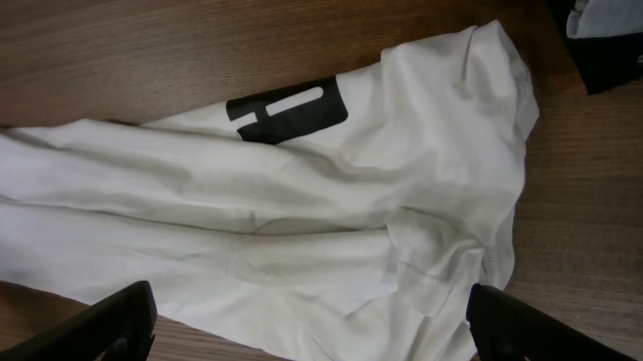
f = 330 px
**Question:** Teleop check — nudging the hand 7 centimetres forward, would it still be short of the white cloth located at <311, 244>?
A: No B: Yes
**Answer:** B

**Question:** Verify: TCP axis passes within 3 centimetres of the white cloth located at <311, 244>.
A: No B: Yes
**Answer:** A

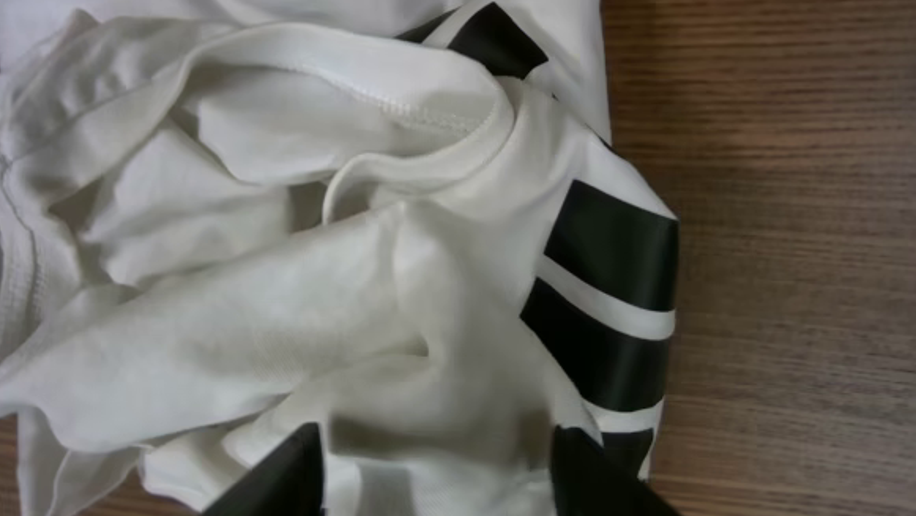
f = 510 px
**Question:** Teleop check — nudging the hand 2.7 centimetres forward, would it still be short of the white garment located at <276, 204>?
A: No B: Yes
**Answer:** B

